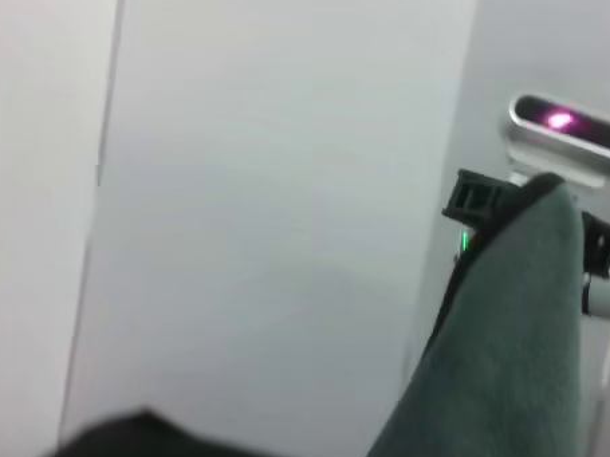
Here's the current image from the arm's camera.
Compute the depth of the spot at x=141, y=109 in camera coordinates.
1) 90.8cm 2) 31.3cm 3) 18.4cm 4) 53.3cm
1
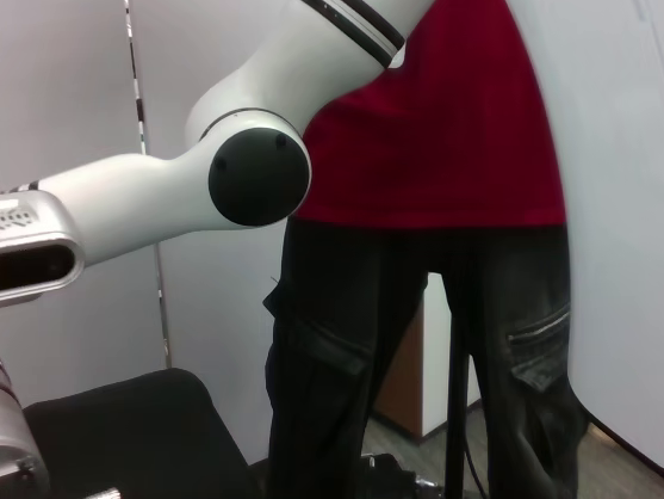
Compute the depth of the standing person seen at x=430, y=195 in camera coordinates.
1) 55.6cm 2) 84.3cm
2
